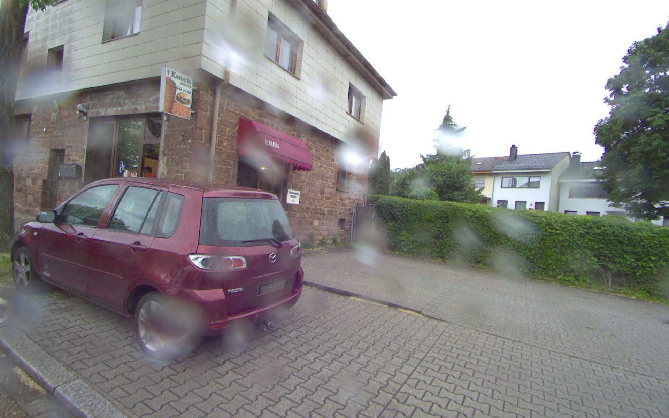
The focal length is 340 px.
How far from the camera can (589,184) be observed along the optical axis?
36.8 metres

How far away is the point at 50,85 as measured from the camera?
400 inches

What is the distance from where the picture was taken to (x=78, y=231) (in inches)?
139

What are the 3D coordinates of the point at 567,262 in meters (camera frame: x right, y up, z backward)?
(7.06, -1.30, -10.50)

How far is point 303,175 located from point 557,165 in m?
36.6

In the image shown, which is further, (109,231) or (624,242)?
(624,242)

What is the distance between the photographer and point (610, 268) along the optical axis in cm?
1001

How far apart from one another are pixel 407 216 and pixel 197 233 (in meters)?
10.8

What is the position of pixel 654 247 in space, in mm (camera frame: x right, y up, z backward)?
(8843, -782, -9550)

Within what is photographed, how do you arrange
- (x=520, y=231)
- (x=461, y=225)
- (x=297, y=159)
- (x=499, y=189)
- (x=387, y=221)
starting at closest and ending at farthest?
(x=297, y=159), (x=520, y=231), (x=461, y=225), (x=387, y=221), (x=499, y=189)

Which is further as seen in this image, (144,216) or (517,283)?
(517,283)

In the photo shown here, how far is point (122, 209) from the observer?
341cm

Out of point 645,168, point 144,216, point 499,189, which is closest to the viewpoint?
point 144,216

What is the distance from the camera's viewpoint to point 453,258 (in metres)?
12.1

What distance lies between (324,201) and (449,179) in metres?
8.47

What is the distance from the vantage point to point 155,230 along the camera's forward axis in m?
3.41

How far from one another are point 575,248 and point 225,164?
10360 mm

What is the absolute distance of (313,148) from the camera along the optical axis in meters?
11.5

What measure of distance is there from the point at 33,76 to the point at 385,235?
12.7m

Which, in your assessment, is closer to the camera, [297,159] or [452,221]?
[297,159]

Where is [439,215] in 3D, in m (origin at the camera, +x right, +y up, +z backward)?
(3.70, 0.10, -12.31)

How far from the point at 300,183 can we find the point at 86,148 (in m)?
6.04

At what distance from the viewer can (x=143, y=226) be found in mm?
3617
